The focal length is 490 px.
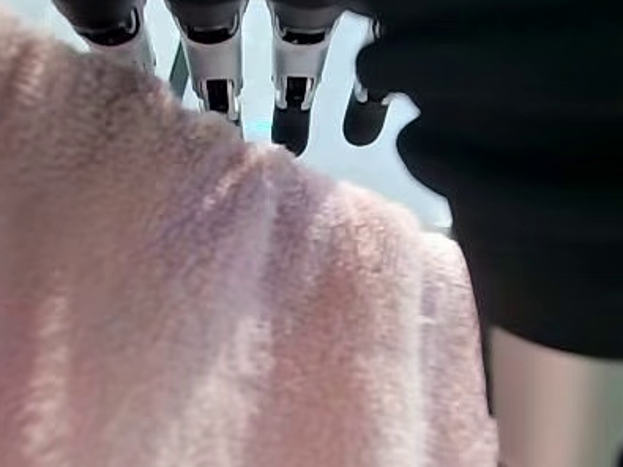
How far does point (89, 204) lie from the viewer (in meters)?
0.131

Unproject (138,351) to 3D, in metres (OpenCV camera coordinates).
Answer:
(-0.047, 0.032, 0.132)

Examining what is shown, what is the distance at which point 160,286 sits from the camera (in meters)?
0.137

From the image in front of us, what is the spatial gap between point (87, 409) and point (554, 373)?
10.7 cm

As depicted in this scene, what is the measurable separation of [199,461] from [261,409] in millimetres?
21

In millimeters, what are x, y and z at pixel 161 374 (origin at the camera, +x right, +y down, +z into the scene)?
(-41, 39, 133)

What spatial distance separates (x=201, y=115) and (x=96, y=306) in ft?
0.202

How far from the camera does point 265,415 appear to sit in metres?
0.143

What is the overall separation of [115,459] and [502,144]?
0.118 meters

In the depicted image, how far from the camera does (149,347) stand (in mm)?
133

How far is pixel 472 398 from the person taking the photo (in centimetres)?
15.7

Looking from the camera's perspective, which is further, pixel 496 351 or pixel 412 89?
pixel 496 351

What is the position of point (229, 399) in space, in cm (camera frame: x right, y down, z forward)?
(-2.3, 4.7, 14.0)

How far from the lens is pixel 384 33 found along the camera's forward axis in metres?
0.067

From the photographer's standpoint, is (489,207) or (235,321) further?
(235,321)

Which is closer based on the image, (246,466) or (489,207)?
(489,207)

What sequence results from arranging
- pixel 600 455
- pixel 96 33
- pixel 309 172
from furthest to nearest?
pixel 309 172
pixel 96 33
pixel 600 455

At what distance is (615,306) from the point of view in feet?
0.214

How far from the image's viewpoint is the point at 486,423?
0.158 m

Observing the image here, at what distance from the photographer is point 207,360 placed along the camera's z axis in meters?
0.139

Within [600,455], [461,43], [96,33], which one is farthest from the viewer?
[96,33]

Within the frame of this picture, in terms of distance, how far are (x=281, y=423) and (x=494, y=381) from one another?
7.1 cm

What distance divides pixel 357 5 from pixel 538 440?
3.00 inches
